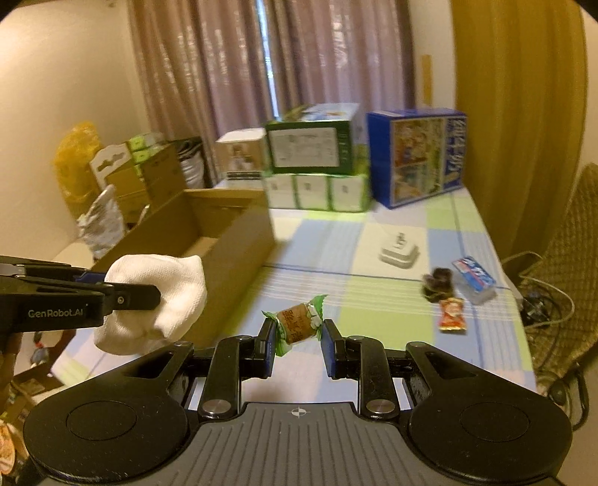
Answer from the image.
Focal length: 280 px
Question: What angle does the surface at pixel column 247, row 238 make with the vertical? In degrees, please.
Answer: 1°.

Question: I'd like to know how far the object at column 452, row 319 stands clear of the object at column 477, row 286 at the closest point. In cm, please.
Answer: 1.5 centimeters.

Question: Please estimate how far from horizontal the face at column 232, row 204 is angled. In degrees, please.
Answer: 90°.

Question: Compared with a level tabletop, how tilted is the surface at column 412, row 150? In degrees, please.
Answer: 89°.

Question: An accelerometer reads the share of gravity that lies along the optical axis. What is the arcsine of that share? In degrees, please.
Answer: 35°.

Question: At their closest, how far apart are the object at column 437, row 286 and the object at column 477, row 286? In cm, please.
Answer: 1.2 centimeters.

